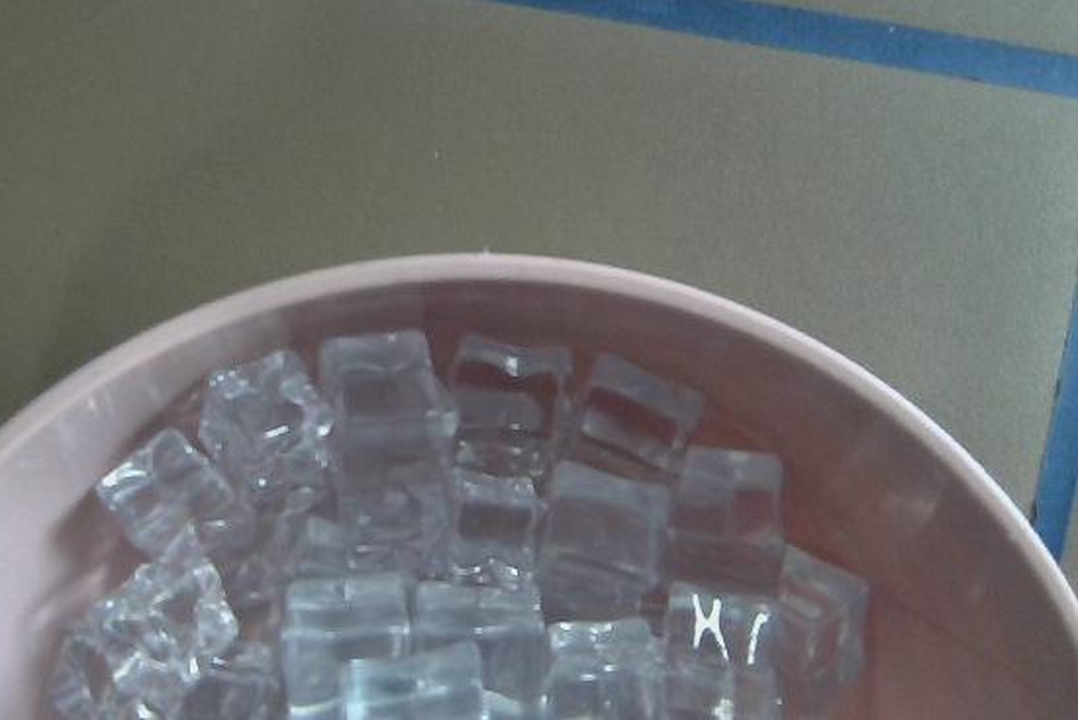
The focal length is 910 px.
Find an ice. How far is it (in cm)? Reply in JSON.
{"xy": [414, 713], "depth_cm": 17.0}
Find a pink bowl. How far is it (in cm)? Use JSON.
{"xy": [967, 695], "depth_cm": 15.9}
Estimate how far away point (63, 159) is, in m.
0.219
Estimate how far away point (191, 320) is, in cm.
12.6
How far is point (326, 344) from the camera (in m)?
0.164
